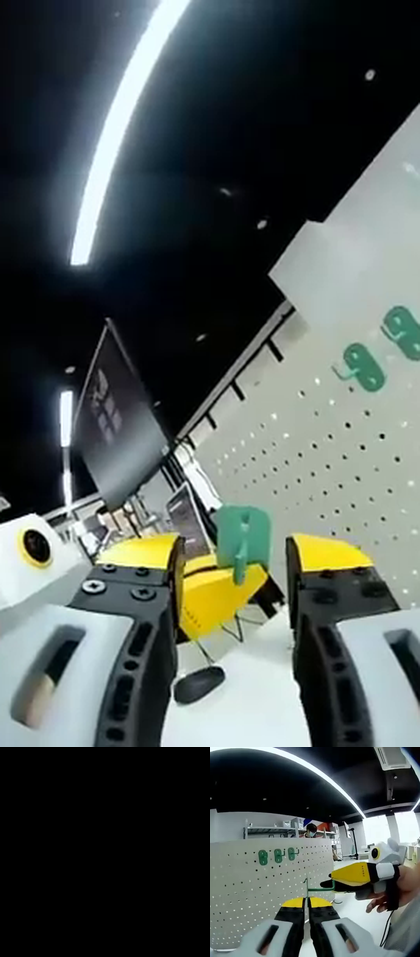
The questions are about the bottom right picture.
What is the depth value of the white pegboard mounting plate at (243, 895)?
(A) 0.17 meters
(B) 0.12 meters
A
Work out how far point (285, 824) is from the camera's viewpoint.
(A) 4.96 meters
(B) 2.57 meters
B
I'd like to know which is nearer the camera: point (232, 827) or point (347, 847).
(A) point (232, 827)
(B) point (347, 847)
A
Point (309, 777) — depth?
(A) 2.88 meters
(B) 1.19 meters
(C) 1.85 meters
C
